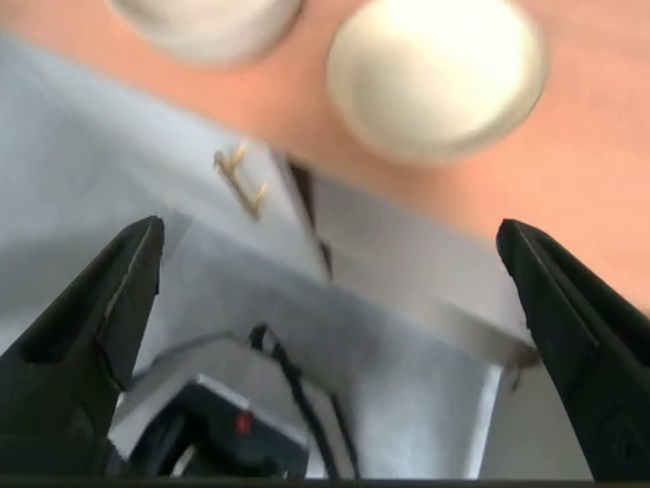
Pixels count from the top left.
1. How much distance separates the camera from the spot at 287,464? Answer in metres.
0.753
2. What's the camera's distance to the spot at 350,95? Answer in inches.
12.3
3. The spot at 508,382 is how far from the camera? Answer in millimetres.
803
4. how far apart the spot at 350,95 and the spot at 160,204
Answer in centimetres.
78.2
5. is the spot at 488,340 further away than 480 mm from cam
Yes.
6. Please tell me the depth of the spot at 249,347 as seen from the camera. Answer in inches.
33.5
